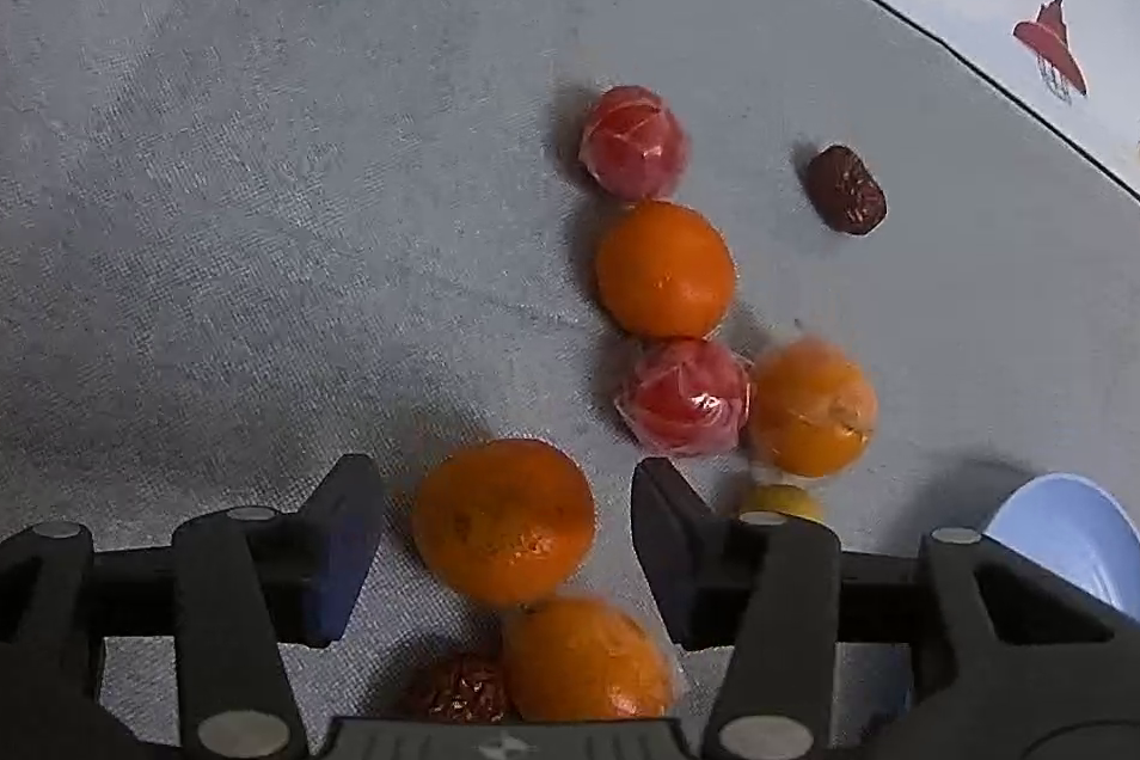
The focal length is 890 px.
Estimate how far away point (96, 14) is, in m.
0.20
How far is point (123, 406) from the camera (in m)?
0.17
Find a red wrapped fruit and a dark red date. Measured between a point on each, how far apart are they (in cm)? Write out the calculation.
Red wrapped fruit: at (632, 142), depth ~ 23.5 cm
Dark red date: at (459, 692), depth ~ 16.8 cm
Gap in the image plane ~ 12.8 cm
Depth gap = 23.5 - 16.8 = 6.7 cm
Distance = sqrt(gap in the image plane**2 + depth gap**2) = sqrt(12.8**2 + 6.7**2) = 14.4 cm
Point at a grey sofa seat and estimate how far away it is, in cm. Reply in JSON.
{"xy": [59, 241], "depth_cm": 17.8}
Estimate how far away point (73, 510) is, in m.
0.16
